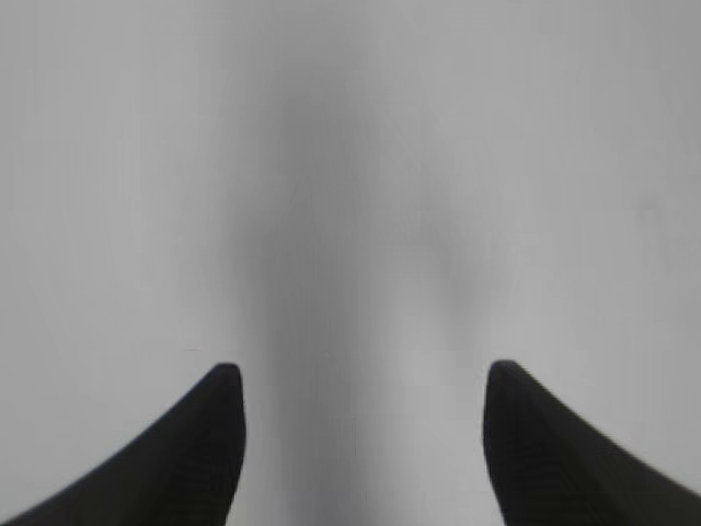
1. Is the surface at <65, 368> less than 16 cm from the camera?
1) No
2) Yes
1)
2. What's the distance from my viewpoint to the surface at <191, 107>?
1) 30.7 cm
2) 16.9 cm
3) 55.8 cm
1)
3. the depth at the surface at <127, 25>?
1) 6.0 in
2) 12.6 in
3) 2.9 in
2)
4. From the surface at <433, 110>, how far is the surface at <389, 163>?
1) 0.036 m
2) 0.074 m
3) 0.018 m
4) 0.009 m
1)
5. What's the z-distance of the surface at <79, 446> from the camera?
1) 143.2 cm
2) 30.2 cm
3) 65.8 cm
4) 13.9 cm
2)
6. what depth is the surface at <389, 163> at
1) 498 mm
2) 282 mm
2)
